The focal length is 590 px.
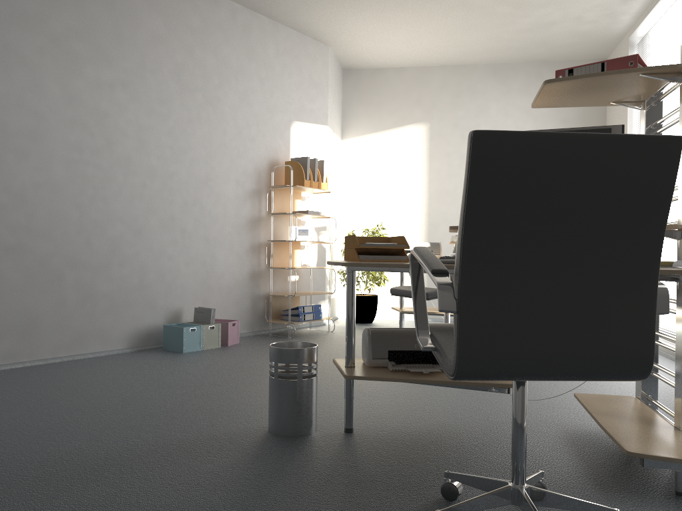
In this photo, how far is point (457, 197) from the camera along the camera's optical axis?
687cm

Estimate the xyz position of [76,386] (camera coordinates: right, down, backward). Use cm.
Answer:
(-147, 73, -329)

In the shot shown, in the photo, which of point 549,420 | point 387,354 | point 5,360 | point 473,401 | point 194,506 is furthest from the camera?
point 5,360

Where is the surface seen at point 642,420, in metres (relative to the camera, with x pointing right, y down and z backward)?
(1.16, 0.64, -2.28)

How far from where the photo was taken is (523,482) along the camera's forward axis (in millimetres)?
1643

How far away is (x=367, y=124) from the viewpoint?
7.06m

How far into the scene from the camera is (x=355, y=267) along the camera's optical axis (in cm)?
250

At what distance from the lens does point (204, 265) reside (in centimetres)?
502

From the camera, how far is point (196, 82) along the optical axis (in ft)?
16.2

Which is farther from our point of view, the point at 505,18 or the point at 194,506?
the point at 505,18

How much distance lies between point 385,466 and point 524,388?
27.9 inches

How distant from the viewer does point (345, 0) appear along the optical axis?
5.18m

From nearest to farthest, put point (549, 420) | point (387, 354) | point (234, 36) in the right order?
point (387, 354), point (549, 420), point (234, 36)

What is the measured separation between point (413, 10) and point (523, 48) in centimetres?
159

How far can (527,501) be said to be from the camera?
158 centimetres

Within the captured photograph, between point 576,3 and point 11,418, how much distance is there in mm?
5245

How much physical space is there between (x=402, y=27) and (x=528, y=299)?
496 cm

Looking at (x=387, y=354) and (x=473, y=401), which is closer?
(x=387, y=354)

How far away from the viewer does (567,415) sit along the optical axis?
285cm

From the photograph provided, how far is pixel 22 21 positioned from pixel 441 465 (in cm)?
372

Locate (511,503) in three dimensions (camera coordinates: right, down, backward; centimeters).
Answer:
(47, 69, -164)

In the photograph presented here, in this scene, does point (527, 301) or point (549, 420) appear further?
point (549, 420)

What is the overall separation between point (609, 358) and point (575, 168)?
1.55 feet
